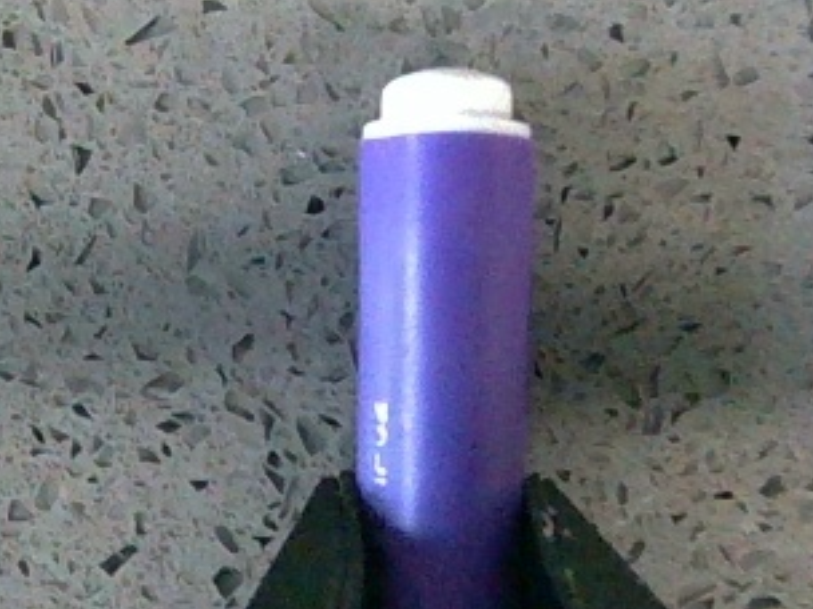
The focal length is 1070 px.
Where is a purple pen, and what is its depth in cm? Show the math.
Location: (445, 158)
Opposite edges: (365, 496), (520, 501)
Size in the image = √((520 - 365)² + (501 - 496)²) = 155 px
Physical size ≈ 1.3 cm
Depth = focal length × physical size / size in the image = 1070 × 1.3 / 155 = 9.0 cm
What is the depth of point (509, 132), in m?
0.090
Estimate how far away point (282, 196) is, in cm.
10.5
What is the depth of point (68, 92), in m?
0.106
